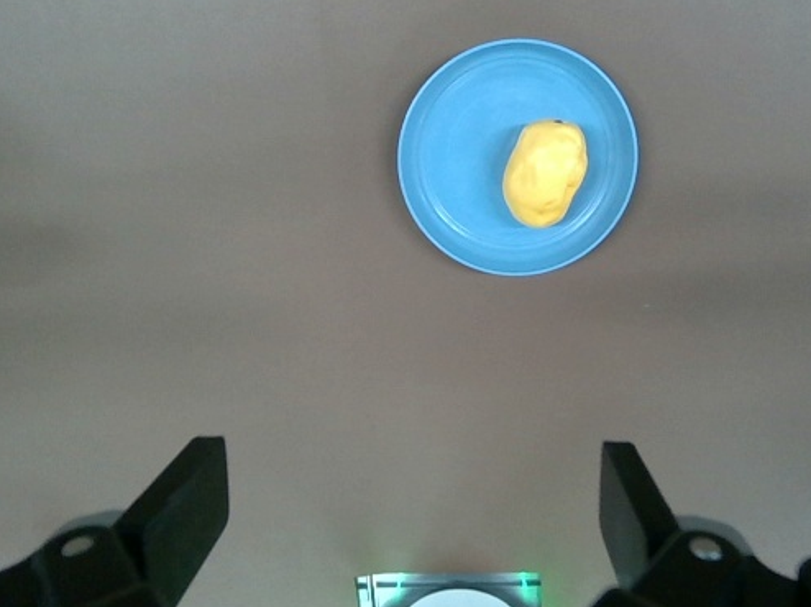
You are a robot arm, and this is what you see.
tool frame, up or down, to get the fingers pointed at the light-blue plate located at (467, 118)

Move the gripper up.

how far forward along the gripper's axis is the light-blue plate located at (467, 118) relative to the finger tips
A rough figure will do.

38 cm from the fingertips.

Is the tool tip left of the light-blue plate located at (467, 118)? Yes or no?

Yes

